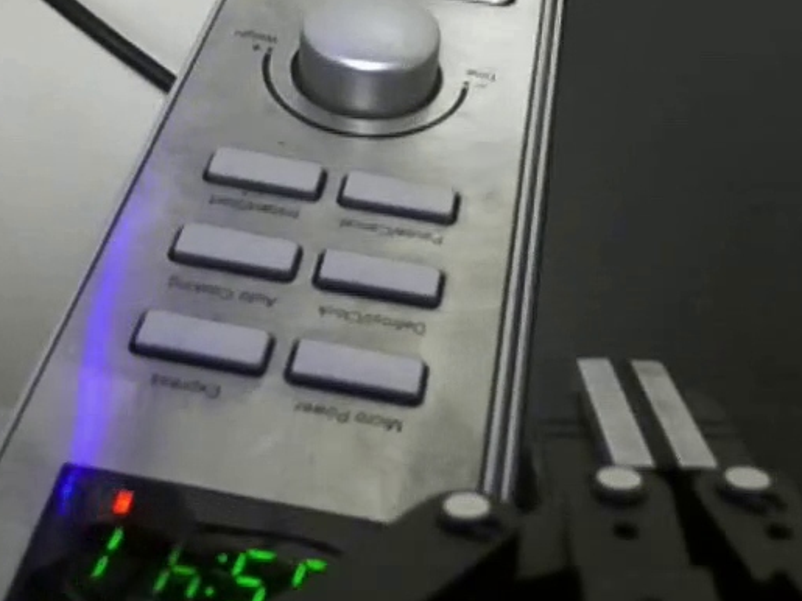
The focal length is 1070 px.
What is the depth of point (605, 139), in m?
0.23
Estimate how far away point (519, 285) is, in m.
0.20
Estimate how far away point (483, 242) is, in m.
0.21
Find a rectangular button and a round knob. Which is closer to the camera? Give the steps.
Rectangular button: at (334, 368), depth ≈ 18.2 cm
Round knob: at (368, 56), depth ≈ 22.3 cm
Depths: 18.2 < 22.3
Closer to the camera: rectangular button
